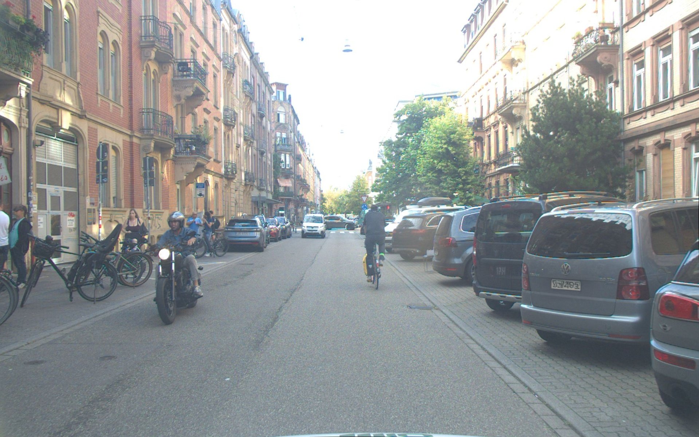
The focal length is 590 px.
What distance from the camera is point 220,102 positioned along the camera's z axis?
39.5 metres

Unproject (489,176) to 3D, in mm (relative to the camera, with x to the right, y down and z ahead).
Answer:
(10804, -2971, 47255)

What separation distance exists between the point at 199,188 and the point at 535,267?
1035 inches

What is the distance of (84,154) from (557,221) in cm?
1603

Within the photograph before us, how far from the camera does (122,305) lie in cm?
1006

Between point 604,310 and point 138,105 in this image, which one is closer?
point 604,310

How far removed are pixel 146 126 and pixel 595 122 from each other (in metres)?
18.2

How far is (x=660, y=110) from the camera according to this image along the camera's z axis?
22084 mm

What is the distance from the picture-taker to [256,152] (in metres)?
55.5

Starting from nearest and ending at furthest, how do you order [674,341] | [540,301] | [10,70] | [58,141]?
[674,341], [540,301], [10,70], [58,141]

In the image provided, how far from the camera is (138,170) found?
893 inches

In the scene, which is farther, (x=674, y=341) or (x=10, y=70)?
(x=10, y=70)

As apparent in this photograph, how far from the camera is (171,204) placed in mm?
27204

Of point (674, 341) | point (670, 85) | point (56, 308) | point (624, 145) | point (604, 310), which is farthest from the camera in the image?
point (624, 145)

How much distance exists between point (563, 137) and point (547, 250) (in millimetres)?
17483

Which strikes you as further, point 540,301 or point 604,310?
point 540,301

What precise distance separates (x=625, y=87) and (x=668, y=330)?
2322 centimetres

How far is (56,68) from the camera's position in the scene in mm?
16549

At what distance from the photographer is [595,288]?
6.00m

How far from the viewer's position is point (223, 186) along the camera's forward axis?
40028mm

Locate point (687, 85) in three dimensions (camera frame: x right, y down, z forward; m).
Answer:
(11.55, -4.29, 20.46)

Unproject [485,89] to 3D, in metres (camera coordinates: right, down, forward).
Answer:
(10.71, -9.78, 48.21)

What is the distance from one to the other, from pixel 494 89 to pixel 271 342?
4152 cm
